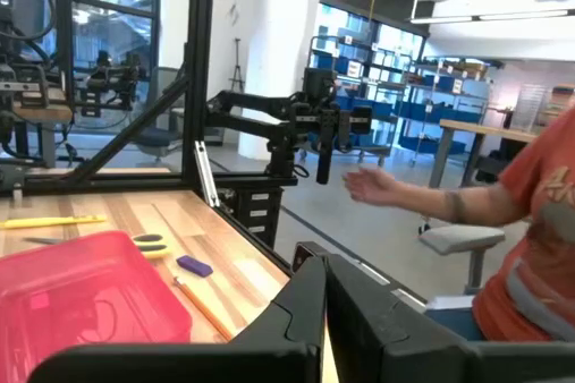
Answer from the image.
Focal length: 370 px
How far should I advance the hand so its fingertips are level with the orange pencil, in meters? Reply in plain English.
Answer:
That'd be 0.286 m.
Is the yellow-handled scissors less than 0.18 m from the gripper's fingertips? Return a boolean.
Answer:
false
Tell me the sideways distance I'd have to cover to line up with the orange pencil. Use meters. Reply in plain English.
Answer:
Around 0.142 m to the left.
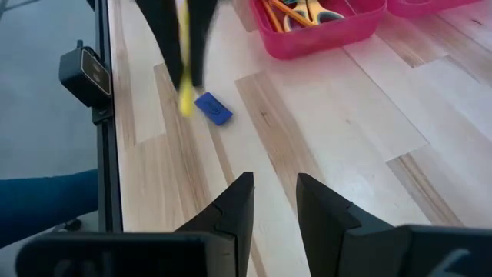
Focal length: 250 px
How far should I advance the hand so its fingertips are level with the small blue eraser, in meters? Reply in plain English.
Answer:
That'd be 0.158 m.
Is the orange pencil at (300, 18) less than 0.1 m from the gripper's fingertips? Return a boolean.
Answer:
false
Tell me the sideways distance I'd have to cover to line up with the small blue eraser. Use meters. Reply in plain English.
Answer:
Around 0.048 m to the left.
